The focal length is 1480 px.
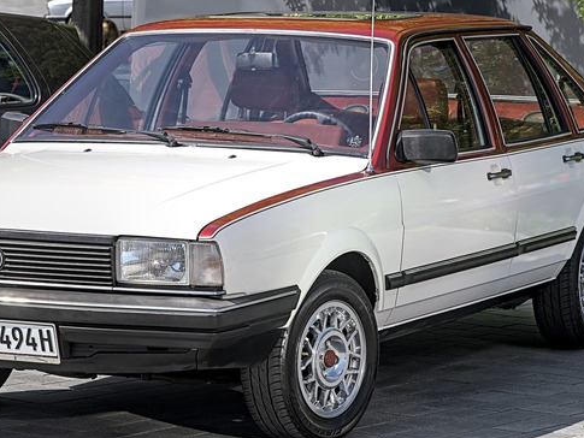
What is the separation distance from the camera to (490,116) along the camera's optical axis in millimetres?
7006

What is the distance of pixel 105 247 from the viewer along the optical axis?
16.9 ft

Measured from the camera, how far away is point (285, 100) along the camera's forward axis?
636 cm

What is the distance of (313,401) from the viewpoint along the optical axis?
5723mm

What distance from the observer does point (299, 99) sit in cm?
634

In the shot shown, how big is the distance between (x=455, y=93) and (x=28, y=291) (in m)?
2.49

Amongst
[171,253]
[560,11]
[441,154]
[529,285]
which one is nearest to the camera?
[171,253]

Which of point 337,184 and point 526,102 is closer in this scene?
point 337,184

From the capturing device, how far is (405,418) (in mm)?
6323

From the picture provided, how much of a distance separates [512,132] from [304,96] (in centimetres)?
133

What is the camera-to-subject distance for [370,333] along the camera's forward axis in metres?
5.98

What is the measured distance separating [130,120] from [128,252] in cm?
149

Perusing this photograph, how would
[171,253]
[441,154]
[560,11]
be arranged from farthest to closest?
[560,11] > [441,154] > [171,253]

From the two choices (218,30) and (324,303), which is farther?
(218,30)

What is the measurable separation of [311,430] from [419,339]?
2.63 metres

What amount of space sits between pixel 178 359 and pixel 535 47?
3.43 m

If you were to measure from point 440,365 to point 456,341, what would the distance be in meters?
0.71

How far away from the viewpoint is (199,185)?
5474 millimetres

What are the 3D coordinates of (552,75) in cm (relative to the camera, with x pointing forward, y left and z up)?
(781, -136, 75)

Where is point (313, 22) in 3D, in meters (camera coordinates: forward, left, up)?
(6.68, -0.10, 0.89)

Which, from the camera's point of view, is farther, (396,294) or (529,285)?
(529,285)

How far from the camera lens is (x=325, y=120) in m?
6.28

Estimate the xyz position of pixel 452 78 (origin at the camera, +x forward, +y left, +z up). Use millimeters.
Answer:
(6887, -741, 650)
